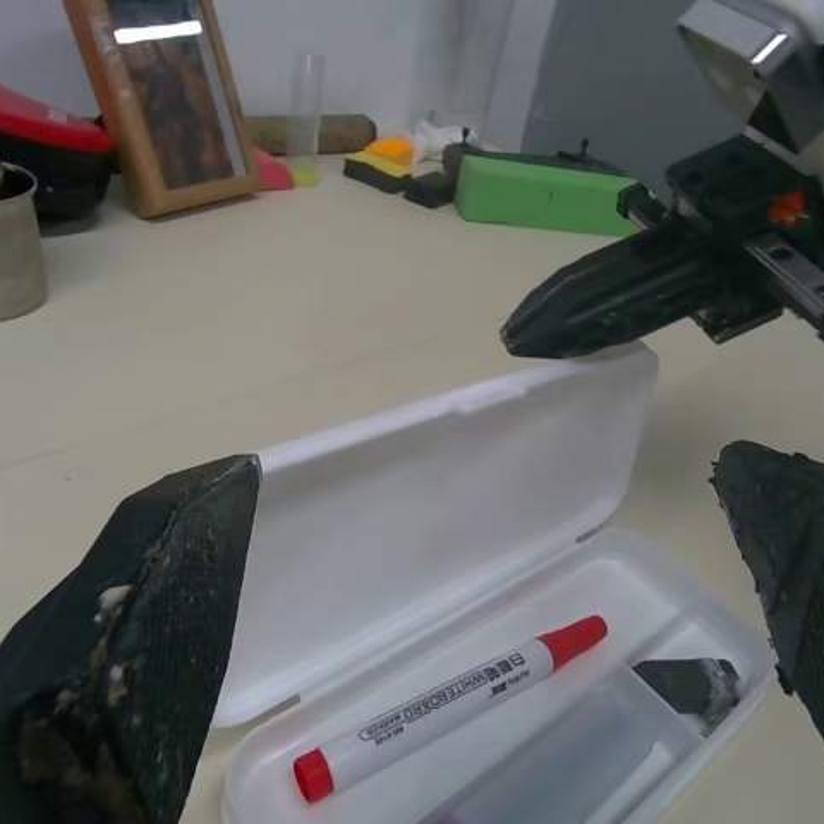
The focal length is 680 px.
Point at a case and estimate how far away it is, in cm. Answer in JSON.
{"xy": [431, 533], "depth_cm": 23.9}
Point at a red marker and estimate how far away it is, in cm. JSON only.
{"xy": [359, 754], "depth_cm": 21.1}
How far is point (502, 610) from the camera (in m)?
0.269
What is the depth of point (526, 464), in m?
0.254
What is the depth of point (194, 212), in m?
0.563
